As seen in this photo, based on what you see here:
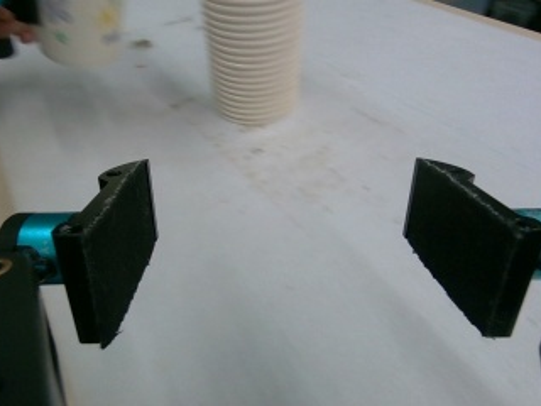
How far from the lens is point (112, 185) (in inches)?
3.54

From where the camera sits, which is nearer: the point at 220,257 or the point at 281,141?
the point at 220,257

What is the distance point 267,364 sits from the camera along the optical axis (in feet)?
0.55

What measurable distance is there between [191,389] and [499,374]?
135 mm

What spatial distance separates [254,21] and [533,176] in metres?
0.21

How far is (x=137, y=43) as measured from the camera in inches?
16.09

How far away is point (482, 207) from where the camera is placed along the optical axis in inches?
3.24

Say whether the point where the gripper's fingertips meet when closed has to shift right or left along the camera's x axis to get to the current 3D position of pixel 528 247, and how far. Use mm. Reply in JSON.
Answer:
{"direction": "right", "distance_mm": 47}

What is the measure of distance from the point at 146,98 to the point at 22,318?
303mm

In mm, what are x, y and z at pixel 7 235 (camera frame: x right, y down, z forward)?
(-58, 7, 78)

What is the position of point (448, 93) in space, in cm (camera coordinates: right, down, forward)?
(15.4, -9.4, 32.4)

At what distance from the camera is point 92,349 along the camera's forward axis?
172 millimetres

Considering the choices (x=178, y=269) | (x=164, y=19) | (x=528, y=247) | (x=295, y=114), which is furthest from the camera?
(x=164, y=19)

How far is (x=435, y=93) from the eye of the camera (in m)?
0.33

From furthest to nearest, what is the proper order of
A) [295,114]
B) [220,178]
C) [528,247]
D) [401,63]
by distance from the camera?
1. [401,63]
2. [295,114]
3. [220,178]
4. [528,247]

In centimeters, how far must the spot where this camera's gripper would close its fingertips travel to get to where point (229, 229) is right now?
11.4

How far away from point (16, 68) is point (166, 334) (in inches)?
14.01

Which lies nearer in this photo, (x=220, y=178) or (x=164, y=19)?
(x=220, y=178)

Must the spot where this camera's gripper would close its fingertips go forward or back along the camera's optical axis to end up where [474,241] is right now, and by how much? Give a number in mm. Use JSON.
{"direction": "back", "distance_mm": 28}

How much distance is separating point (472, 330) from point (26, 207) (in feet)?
0.89

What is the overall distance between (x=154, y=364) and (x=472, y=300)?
139mm

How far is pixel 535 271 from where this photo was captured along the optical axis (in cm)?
7.8

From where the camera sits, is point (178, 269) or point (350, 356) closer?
point (350, 356)

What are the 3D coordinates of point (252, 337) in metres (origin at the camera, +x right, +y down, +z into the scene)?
(-0.009, 0.065, 0.176)

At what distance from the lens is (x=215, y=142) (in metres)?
0.28

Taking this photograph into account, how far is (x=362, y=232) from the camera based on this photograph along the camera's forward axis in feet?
0.72

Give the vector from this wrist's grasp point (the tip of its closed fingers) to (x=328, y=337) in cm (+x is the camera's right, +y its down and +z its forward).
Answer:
(2.5, 5.8, 6.4)
